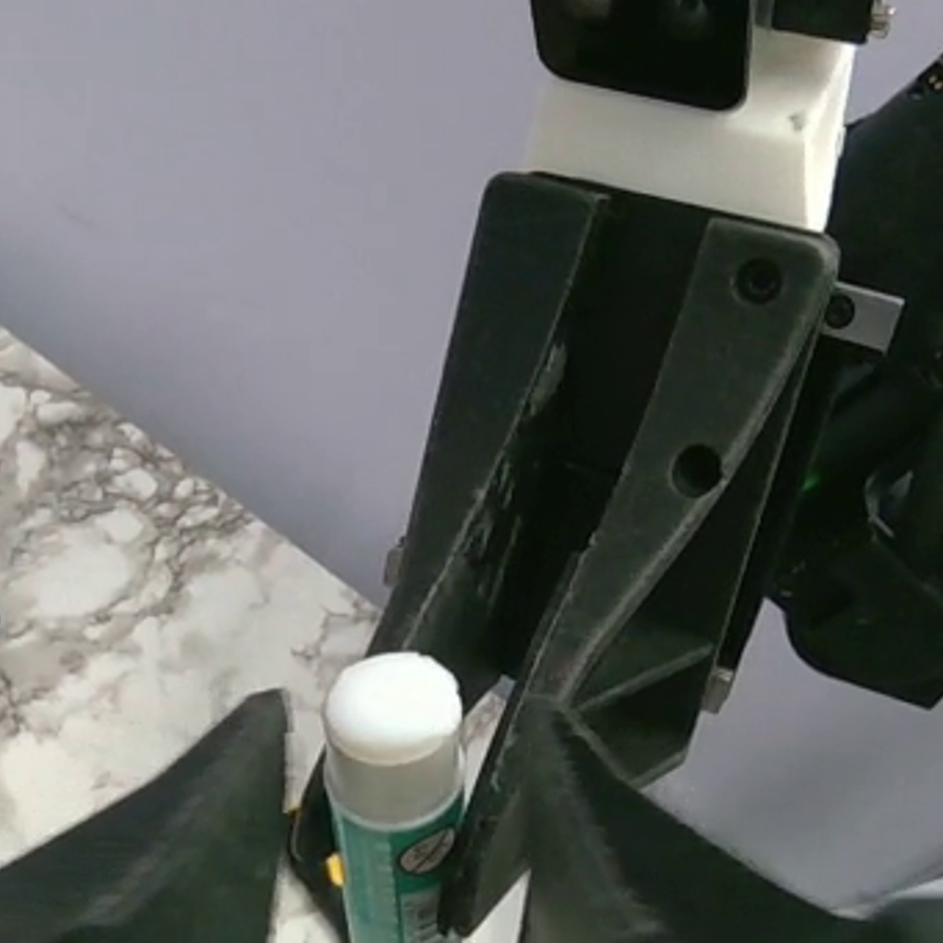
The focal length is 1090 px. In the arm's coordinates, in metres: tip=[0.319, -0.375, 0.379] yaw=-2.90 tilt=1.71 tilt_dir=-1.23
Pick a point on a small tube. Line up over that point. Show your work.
Small tube: pixel (396, 770)
Where the gripper would land: (402, 720)
Error right in the image ≈ -0.002 m
Error up in the image ≈ -0.011 m
Image right, in the arm's axes = (cos(yaw), sin(yaw)) = (cos(-2.90), sin(-2.90)) = (-0.971, -0.239)
Image up, in the arm's axes = (-sin(yaw), cos(yaw)) = (0.239, -0.971)
Move = error right × image right + error up × image up = -0.002 × (-0.971, -0.239) + (-0.011) × (0.239, -0.971) = (-0.001, 0.011) m
New position = tip + move = (0.319, -0.375) + (-0.001, 0.011) = (0.318, -0.364) m
Length of the move = √((-0.001)² + 0.011²) = 0.011 m
Lined up before the move (within 0.02 m)? 0.011 < 0.02, so yes
